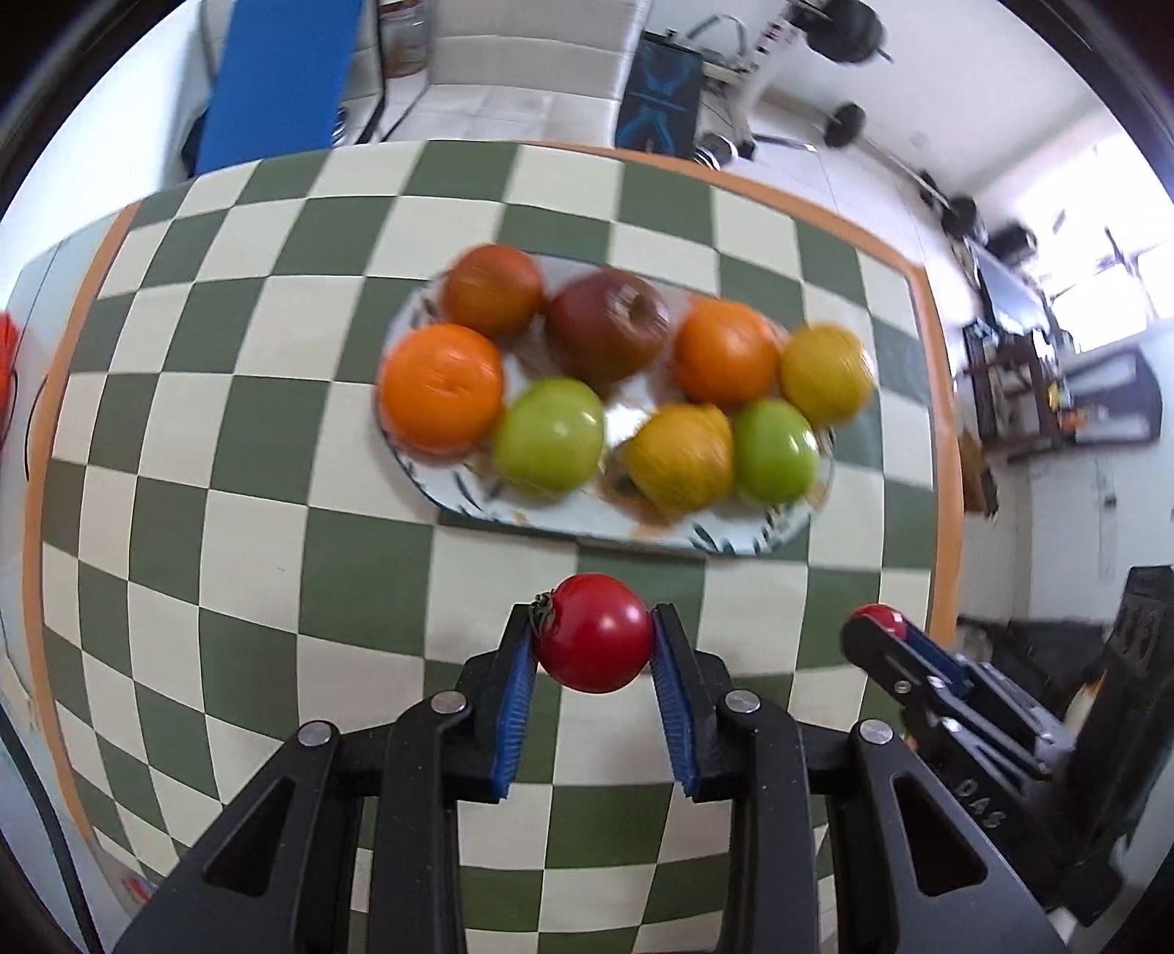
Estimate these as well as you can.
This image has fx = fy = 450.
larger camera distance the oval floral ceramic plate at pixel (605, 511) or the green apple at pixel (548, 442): the oval floral ceramic plate
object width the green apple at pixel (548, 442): 2 in
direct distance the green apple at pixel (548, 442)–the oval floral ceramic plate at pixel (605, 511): 2 in
